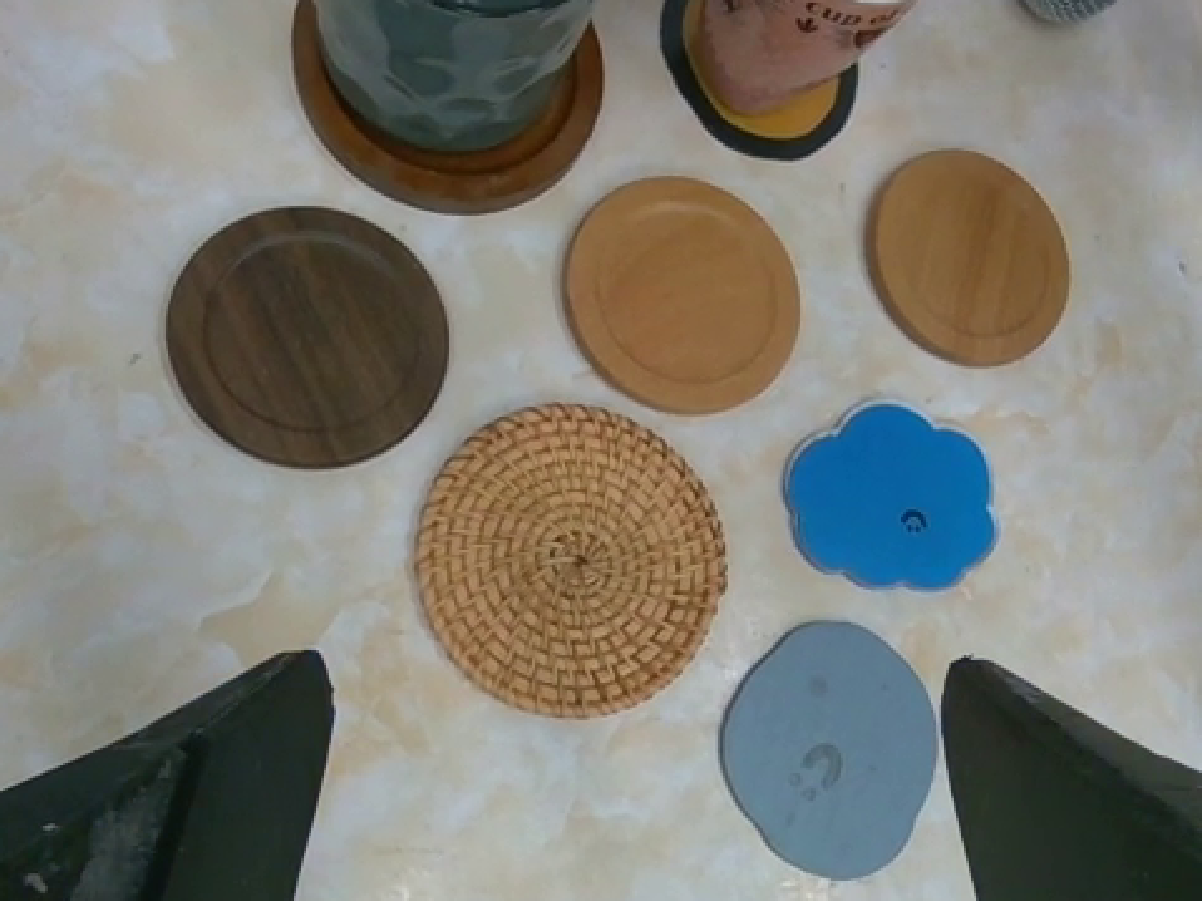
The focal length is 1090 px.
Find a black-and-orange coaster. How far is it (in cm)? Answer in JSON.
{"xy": [784, 134], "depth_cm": 42.3}
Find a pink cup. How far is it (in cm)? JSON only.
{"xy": [806, 1], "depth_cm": 33.7}
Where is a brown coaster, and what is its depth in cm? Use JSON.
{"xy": [568, 523], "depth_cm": 37.2}
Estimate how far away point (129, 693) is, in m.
0.331
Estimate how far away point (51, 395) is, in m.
0.338
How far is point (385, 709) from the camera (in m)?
0.351
